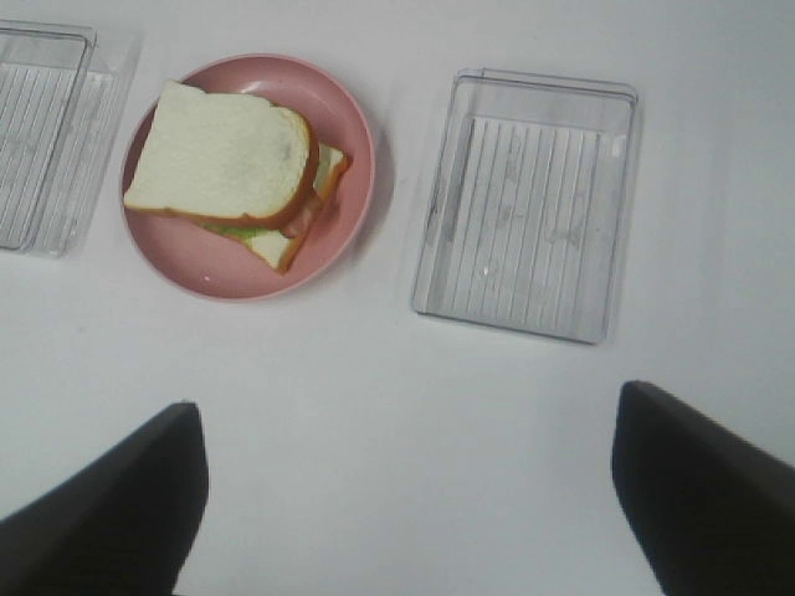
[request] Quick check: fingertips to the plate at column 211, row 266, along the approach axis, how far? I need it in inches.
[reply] 14.5
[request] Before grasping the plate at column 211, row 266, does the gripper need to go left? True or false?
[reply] true
